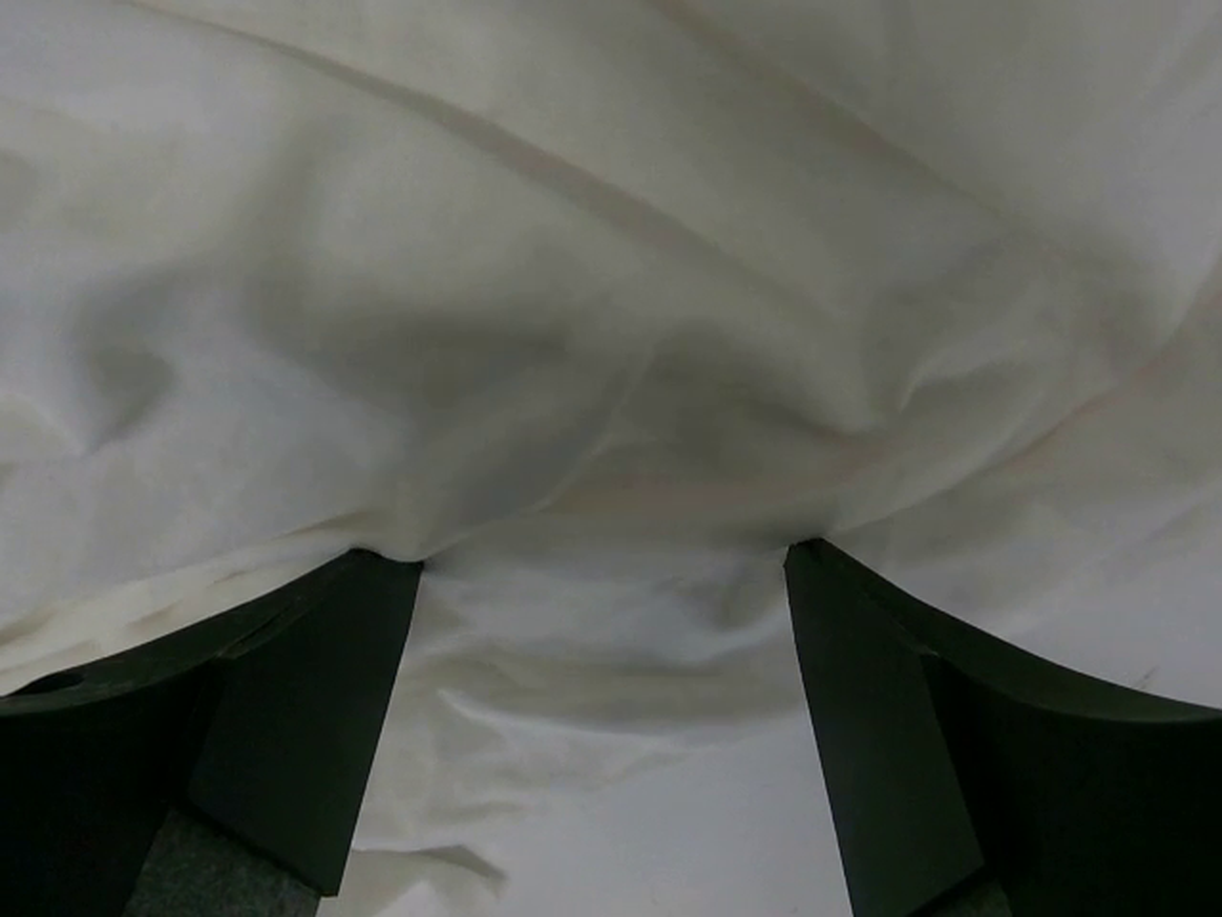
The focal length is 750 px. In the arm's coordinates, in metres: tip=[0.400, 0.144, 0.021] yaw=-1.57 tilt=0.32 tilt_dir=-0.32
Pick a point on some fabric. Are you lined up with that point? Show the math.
Fabric: pixel (583, 304)
Going straight down, the gripper lands at: (598, 544)
Error right in the picture ≈ -0.001 m
Error up in the picture ≈ 0.050 m
Picture right, in the arm's axes = (cos(yaw), sin(yaw)) = (cos(-1.57), sin(-1.57)) = (0.001, -1.000)
Picture up, in the arm's axes = (-sin(yaw), cos(yaw)) = (1.000, 0.001)
Move = error right × picture right + error up × picture up = -0.001 × (0.001, -1.000) + 0.050 × (1.000, 0.001) = (0.050, 0.001) m
New position = tip + move = (0.400, 0.144) + (0.050, 0.001) = (0.450, 0.145) m
Length of the move = √(0.050² + 0.001²) = 0.050 m
Lined up (within 0.02 m)? 0.050 ≥ 0.02, so no
